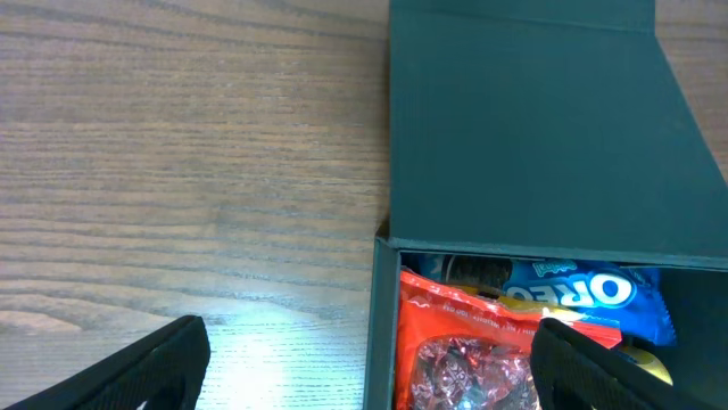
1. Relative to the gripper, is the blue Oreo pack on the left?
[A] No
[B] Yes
A
